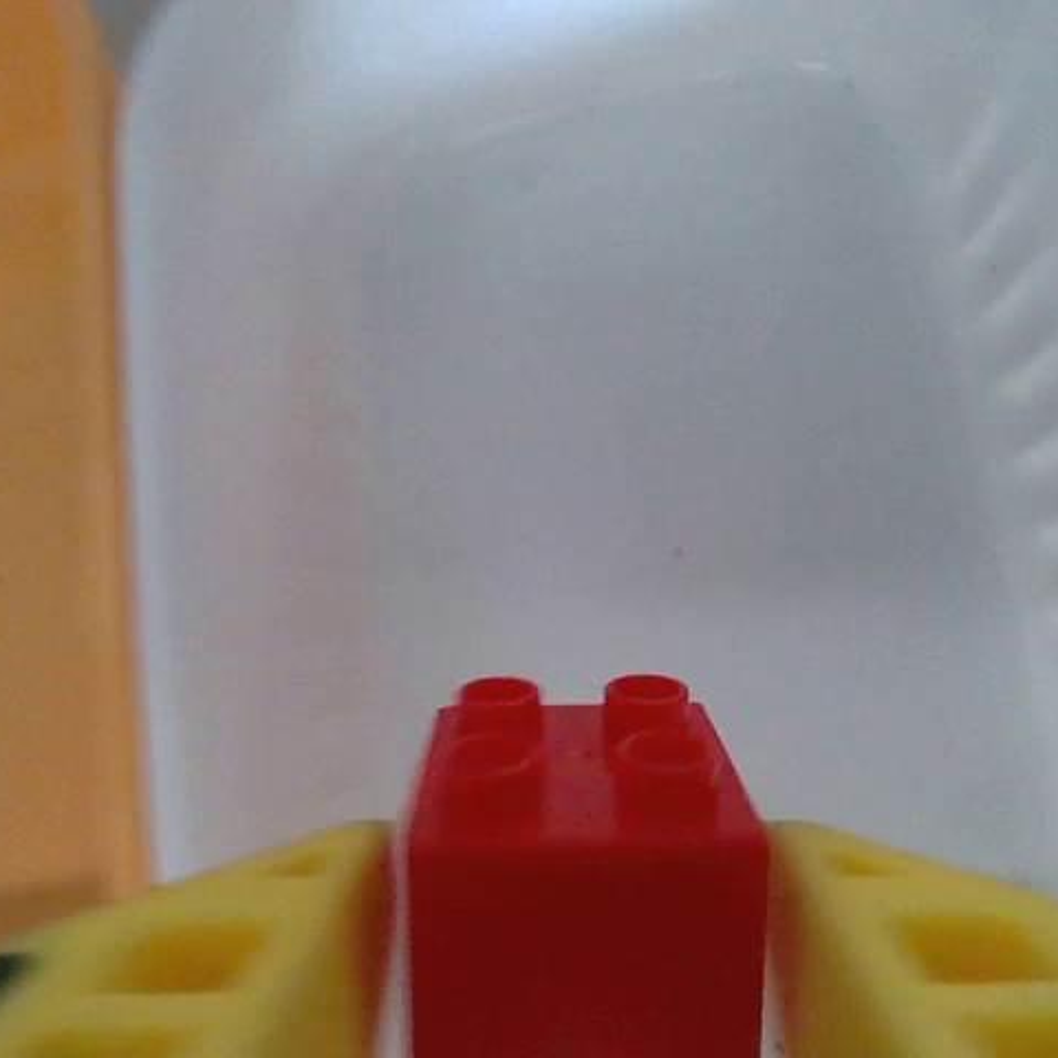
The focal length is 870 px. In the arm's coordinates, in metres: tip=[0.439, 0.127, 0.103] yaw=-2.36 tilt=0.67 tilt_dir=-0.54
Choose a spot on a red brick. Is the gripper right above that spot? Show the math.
Red brick: pixel (587, 849)
Spot straight below the gripper: (579, 865)
Error right in the picture ~ 0.004 m
Error up in the picture ~ 0.004 m
Picture right, in the arm's axes = (cos(yaw), sin(yaw)) = (cos(-2.36), sin(-2.36)) = (-0.710, -0.704)
Picture up, in the arm's axes = (-sin(yaw), cos(yaw)) = (0.704, -0.710)
Move = error right * picture right + error up * picture up = 0.004 * (-0.710, -0.704) + 0.004 * (0.704, -0.710) = (0.000, -0.006) m
Target = tip + move = (0.439, 0.127) + (0.000, -0.006) = (0.439, 0.121) m
Length of the move = sqrt(0.000**2 + (-0.006)**2) = 0.006 m
Lined up (within 0.02 m)? 0.006 < 0.02, so yes
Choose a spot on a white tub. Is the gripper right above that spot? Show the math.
White tub: pixel (752, 378)
Spot straight below the gripper: (579, 865)
Error right in the picture ~ 0.023 m
Error up in the picture ~ 0.087 m
Picture right, in the arm's axes = (cos(yaw), sin(yaw)) = (cos(-2.36), sin(-2.36)) = (-0.710, -0.704)
Picture up, in the arm's axes = (-sin(yaw), cos(yaw)) = (0.704, -0.710)
Move = error right * picture right + error up * picture up = 0.023 * (-0.710, -0.704) + 0.087 * (0.704, -0.710) = (0.045, -0.078) m
Target = tip + move = (0.439, 0.127) + (0.045, -0.078) = (0.484, 0.049) m
Length of the move = sqrt(0.045**2 + (-0.078)**2) = 0.090 m
Lined up (within 0.02 m)? 0.090 >= 0.02, so no
